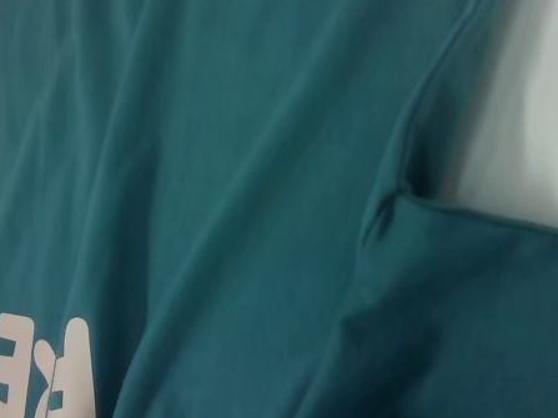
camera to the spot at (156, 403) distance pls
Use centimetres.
~28.8 centimetres.
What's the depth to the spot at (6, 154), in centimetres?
~39.5 centimetres.
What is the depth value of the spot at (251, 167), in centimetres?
~27.3 centimetres.
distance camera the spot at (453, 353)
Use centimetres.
~21.8 centimetres.
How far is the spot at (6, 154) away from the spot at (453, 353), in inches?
~10.7 inches.
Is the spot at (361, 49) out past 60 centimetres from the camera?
No.
